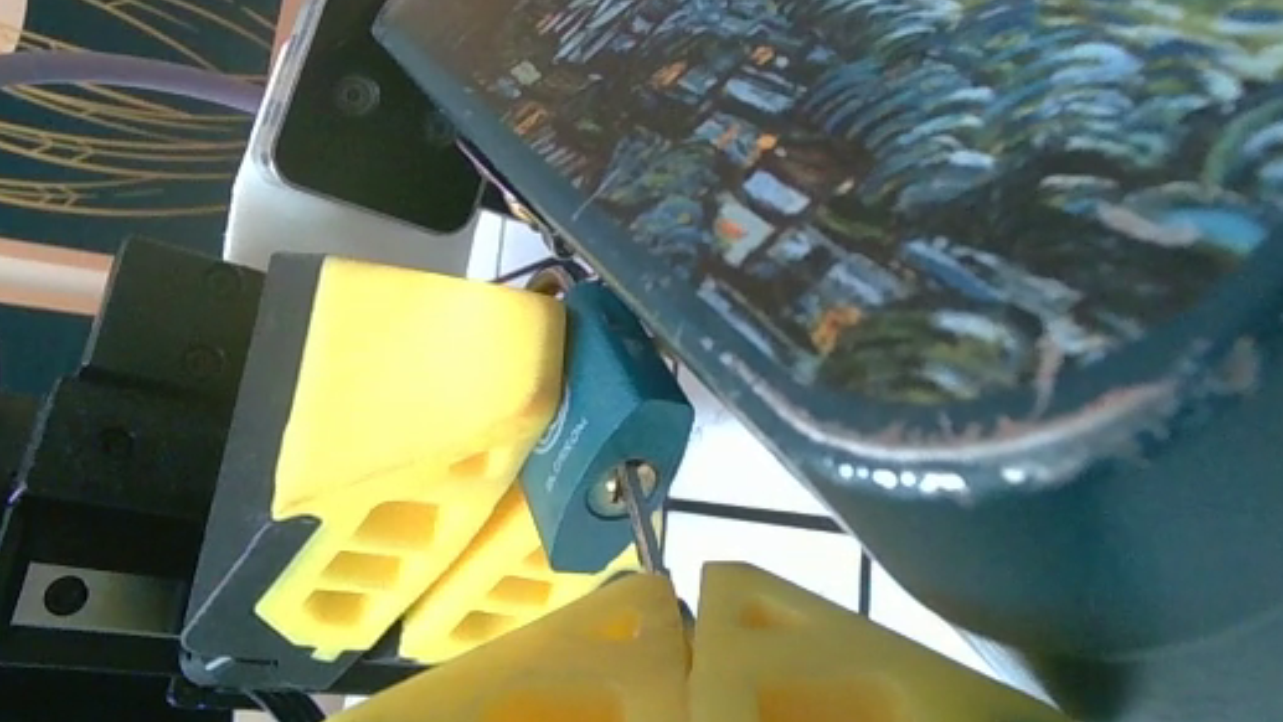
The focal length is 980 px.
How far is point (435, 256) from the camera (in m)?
0.20
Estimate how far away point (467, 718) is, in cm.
6.7
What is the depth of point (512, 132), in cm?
10.2
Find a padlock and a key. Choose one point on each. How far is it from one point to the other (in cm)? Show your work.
Padlock: pixel (599, 447), depth ≈ 10.5 cm
Key: pixel (648, 532), depth ≈ 11.6 cm
Offset across the image ≈ 1.3 cm
Depth offset = 11.6 - 10.5 = 1.1 cm
Total distance = √(offset across the image² + depth offset²) = √(1.3² + 1.1²) = 1.7 cm
